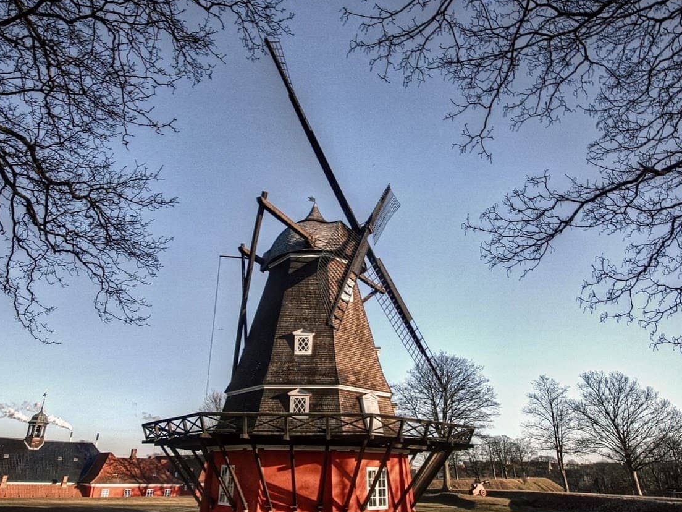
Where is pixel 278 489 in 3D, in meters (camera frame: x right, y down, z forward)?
(-1.74, 6.49, 12.48)

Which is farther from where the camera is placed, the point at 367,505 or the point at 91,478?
the point at 91,478

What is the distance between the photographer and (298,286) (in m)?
16.0

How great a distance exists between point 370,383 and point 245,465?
4540 millimetres

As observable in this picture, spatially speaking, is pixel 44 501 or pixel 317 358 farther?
pixel 44 501

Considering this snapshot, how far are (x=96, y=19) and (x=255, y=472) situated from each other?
11.9 meters

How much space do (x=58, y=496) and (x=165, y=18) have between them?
163ft

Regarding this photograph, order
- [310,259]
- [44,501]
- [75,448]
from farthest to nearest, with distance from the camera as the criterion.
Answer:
1. [75,448]
2. [44,501]
3. [310,259]

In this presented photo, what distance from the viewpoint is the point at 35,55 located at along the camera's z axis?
4280mm

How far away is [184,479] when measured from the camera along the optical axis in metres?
13.8

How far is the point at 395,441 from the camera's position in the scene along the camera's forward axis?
41.3 ft

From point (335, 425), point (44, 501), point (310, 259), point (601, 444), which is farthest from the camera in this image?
point (601, 444)

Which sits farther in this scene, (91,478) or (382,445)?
(91,478)

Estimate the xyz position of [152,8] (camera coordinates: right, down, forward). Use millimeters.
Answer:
(-1668, -2152, 4133)

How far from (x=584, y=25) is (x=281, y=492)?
12.4 metres

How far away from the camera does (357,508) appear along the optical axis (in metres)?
12.6

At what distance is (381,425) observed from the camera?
40.9 ft

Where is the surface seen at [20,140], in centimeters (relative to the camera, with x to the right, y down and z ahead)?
(-308, -110, 435)

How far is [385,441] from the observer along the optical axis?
12318 mm

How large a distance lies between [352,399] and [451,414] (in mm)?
21295

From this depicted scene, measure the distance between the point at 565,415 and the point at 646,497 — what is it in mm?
15185

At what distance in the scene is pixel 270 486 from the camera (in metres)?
12.5

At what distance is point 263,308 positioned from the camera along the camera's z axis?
16.5 meters
